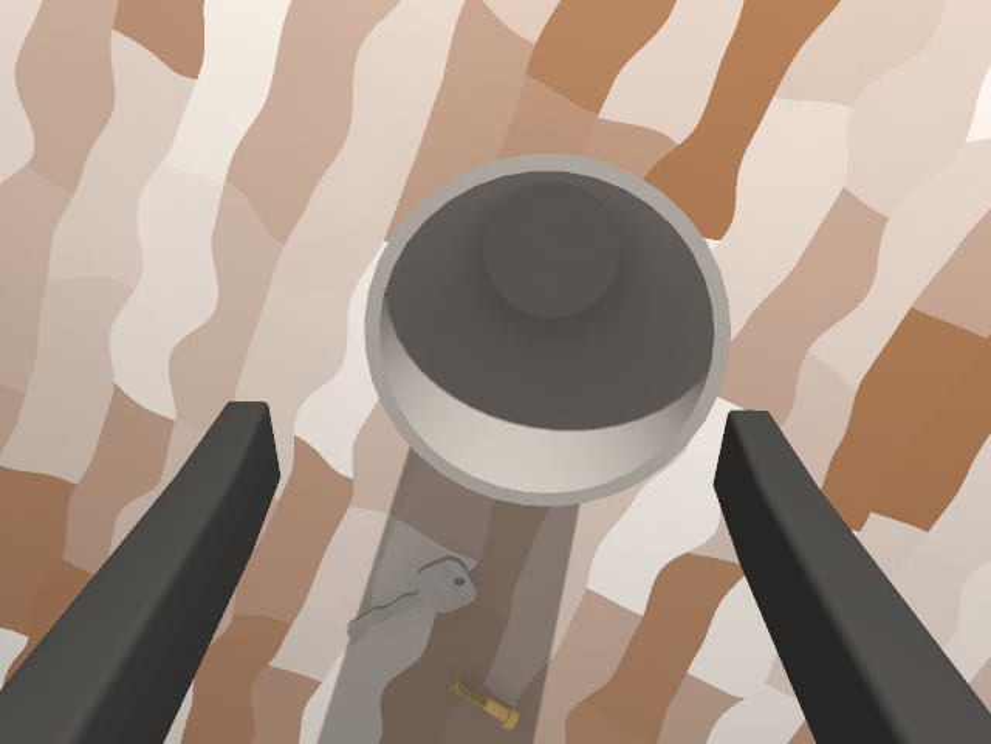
If the gripper moves 28 centimetres in the direction it points, is it still short of the cup located at (547, 329), or not? Write 1 for yes and 0 for no.
Answer:
0
Check whether the bolt located at (488, 704) sits less than 40 centimetres away from the jaw tips. Write 1 for yes and 0 for no.
Answer:
1
from the fingertips, is the key located at (429, 591) under 30 centimetres away
Write 1 for yes and 0 for no.
Answer:
1
The cup located at (547, 329), relative to the gripper: left side or right side? Reply in plain English.
Answer:
Right for the cup located at (547, 329).
Is it a move to the right to line the TCP up with the spot at pixel (753, 363)? Write 1 for yes and 0 for no.
Answer:
1
